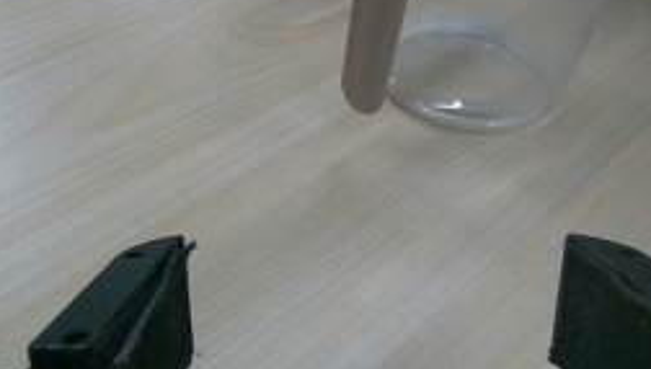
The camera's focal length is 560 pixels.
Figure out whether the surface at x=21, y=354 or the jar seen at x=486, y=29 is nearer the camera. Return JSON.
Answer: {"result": "surface at x=21, y=354"}
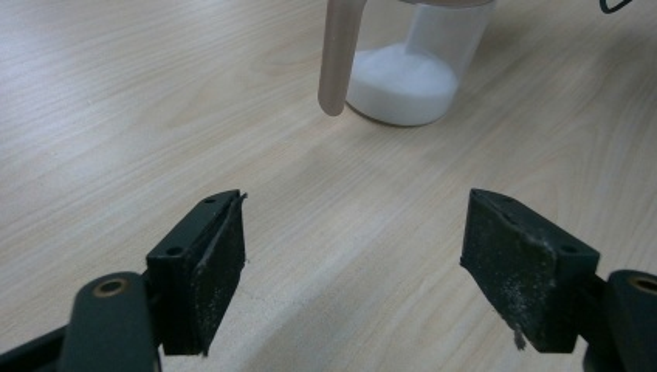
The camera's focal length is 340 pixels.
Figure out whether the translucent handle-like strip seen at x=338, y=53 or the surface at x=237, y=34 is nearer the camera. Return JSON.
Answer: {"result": "translucent handle-like strip seen at x=338, y=53"}
